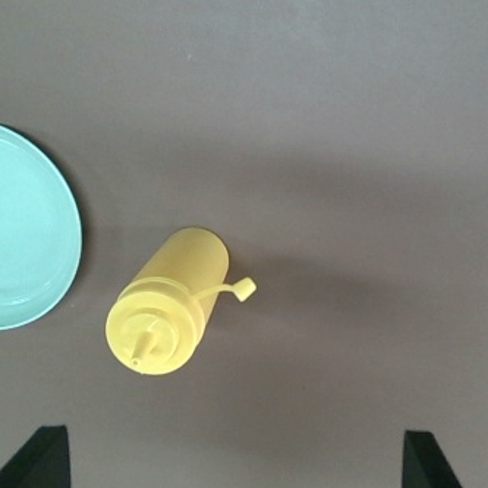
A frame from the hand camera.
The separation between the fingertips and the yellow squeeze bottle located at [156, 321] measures 217 millimeters.
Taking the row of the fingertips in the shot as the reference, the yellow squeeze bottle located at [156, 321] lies above it.
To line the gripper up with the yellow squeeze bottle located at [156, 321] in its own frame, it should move 67 millimeters to the left and 20 millimeters down.
